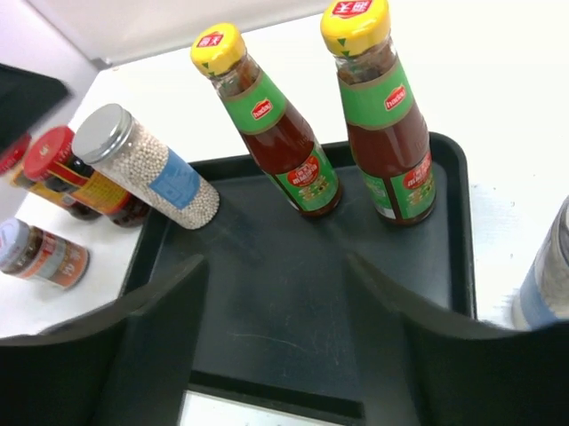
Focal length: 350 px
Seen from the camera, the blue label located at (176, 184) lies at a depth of 347 mm.
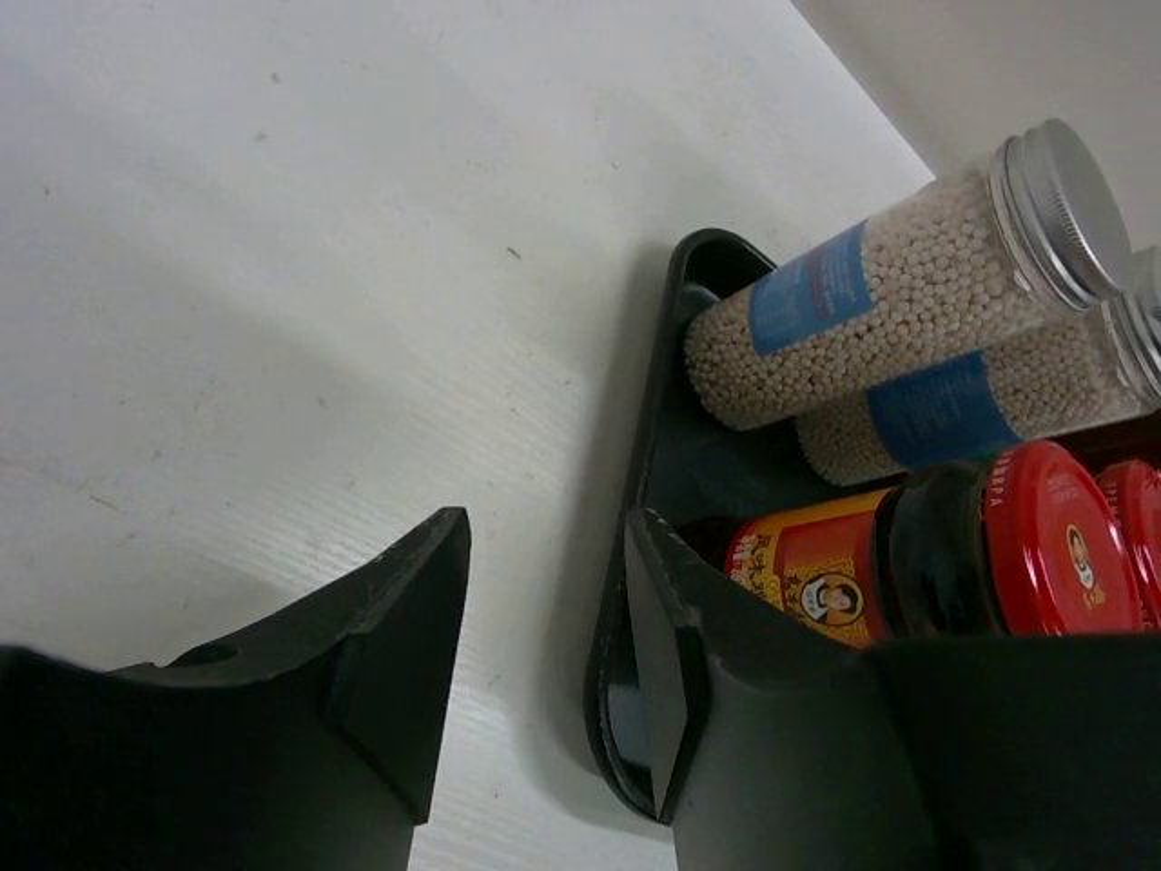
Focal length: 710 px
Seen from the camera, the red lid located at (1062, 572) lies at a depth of 163 mm.
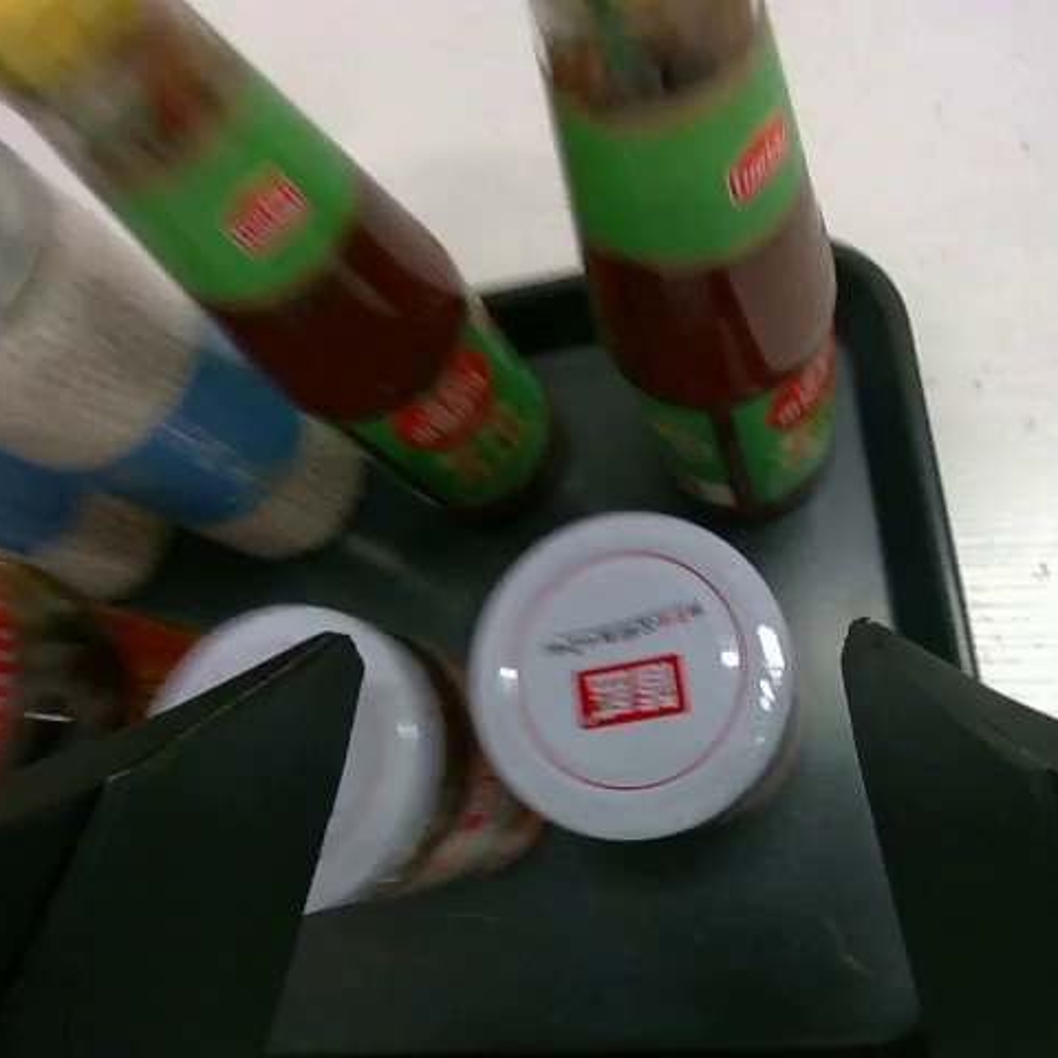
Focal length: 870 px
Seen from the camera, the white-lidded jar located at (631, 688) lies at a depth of 155 mm.
